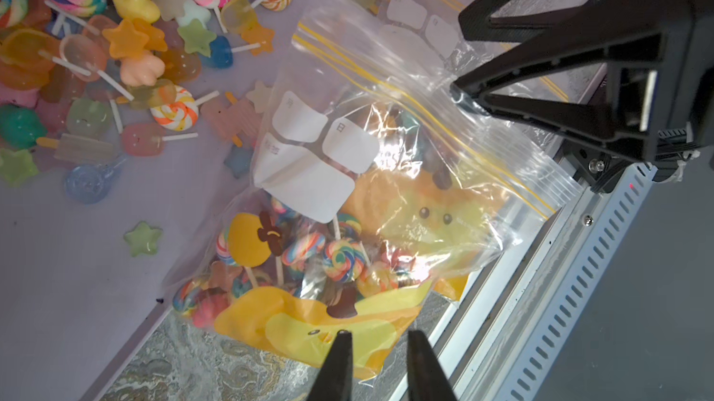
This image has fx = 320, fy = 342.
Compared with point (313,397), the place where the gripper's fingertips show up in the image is higher.
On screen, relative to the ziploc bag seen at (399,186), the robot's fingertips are lower.
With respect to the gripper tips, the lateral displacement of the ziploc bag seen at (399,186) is 10 millimeters to the right.
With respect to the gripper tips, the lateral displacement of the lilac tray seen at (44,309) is 207 millimeters to the left.
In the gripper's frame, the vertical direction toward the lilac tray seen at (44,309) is down.
